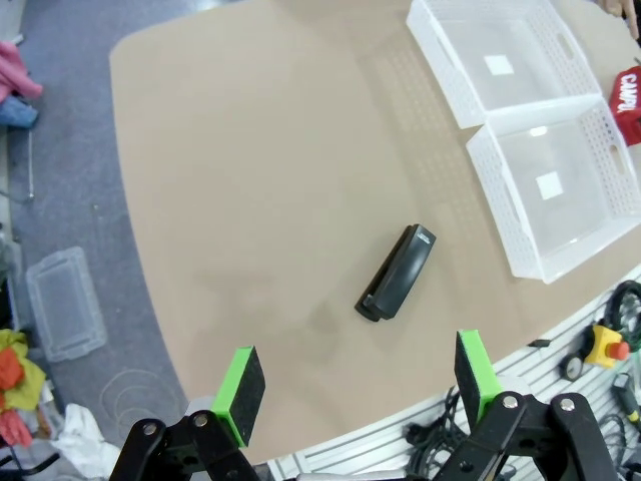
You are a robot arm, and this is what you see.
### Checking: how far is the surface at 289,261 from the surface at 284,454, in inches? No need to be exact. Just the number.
9

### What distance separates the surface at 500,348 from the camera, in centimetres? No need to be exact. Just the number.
43

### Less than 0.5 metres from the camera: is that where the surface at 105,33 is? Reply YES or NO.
NO

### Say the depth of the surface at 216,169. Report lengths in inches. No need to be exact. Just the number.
16

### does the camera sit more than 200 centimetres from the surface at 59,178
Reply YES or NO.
NO

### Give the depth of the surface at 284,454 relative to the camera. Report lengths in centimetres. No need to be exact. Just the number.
38

